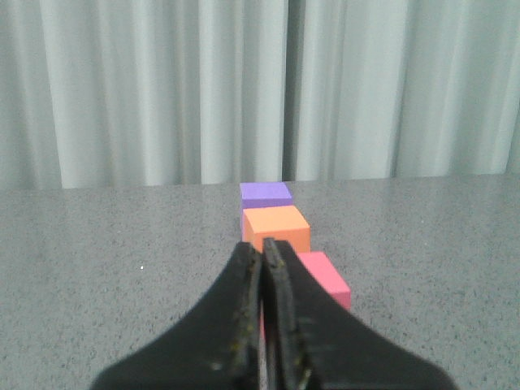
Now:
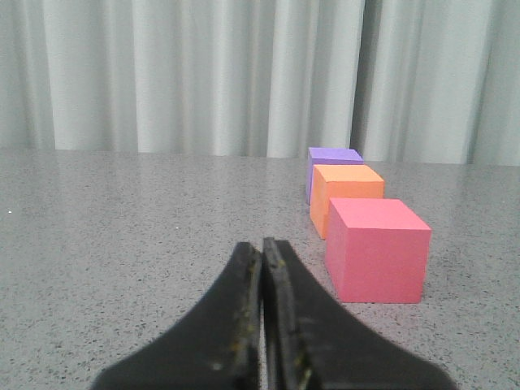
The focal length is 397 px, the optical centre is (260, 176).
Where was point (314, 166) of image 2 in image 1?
[244, 212]
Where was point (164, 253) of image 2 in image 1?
[90, 326]
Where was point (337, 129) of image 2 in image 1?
[269, 152]
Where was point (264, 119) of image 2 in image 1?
[196, 145]
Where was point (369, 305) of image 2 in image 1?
hidden
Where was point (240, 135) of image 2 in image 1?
[173, 163]
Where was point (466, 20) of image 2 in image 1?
[382, 44]
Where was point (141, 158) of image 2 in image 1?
[66, 197]
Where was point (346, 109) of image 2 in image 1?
[276, 132]
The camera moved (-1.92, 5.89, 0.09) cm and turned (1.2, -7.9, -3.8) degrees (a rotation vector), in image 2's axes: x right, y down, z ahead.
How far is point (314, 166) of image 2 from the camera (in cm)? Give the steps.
Same point in image 1: (244, 212)
Lens distortion: small
Corrected for the turn = (244, 212) rotated by (-1.2, 7.9, 3.8) degrees = (296, 221)
Disparity in y = 221 − 166 = 55 px
Pixels from centre = 221 − 176 = 45 px
Depth = (focal length × move down − pixels from centre × move ahead) / disparity = (397 × 5.89 − 45 × 0.09) / 55 = (2338.33 − 4.05) / 55 = 2334.28 / 55 = 42.4 cm
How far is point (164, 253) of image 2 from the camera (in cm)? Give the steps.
Same point in image 1: (90, 326)
Lens distortion: small
Corrected for the turn = (90, 326) rotated by (-1.2, 7.9, 3.8) degrees = (141, 319)
Disparity in y = 319 − 253 = 66 px
Pixels from centre = 319 − 176 = 143 px
Depth = (focal length × move down − pixels from centre × move ahead) / disparity = (397 × 5.89 − 143 × 0.09) / 66 = (2338.33 − 12.87) / 66 = 2325.46 / 66 = 35.2 cm
